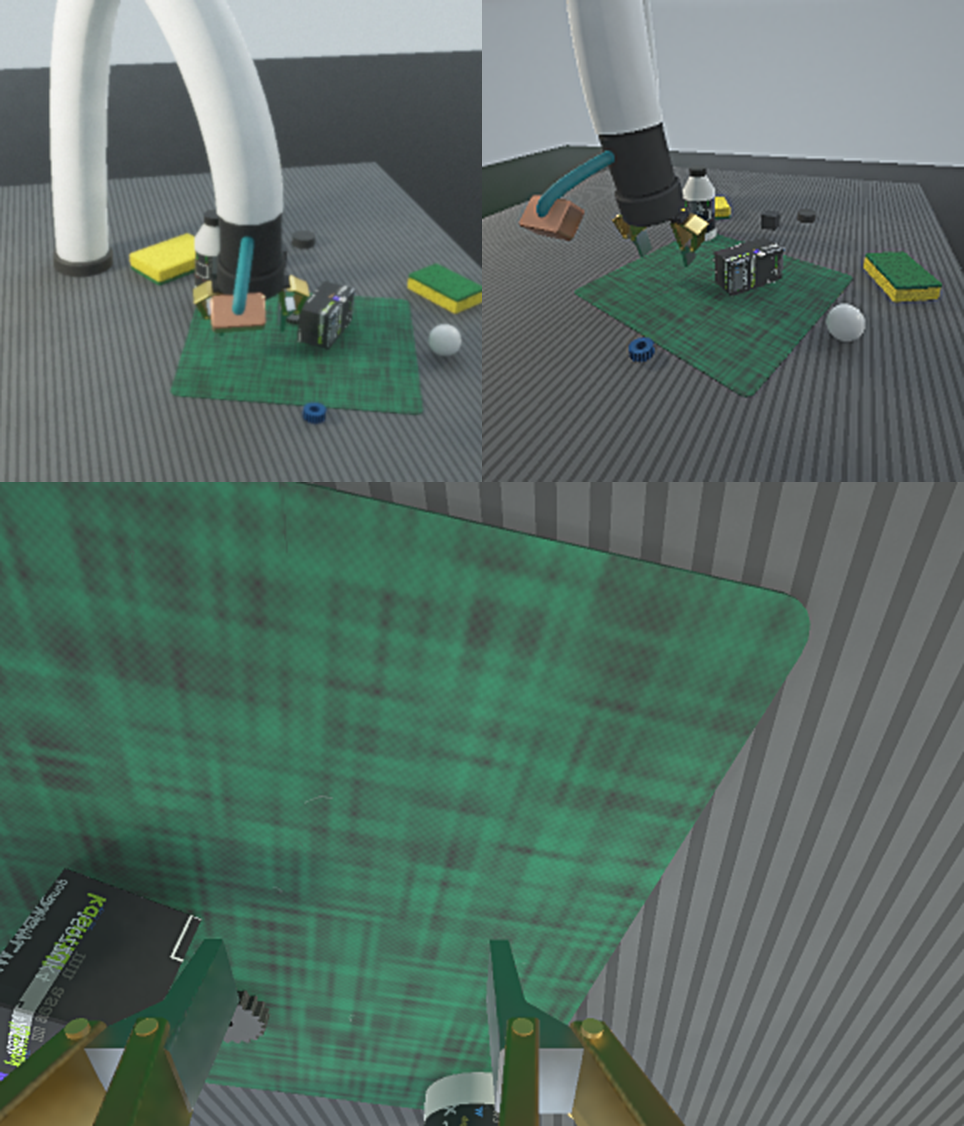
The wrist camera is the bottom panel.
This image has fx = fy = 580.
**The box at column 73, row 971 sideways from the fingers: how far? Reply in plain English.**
85 millimeters left, approximately.

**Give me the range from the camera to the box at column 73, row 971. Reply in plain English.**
Maybe 170 millimeters.

